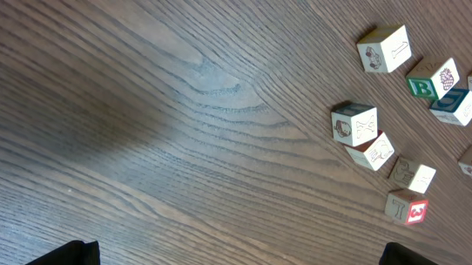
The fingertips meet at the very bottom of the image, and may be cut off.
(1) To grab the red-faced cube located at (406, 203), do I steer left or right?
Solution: Right.
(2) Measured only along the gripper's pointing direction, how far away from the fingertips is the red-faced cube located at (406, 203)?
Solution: 0.202m.
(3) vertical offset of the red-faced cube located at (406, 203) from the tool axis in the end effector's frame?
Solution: Down by 0.120m.
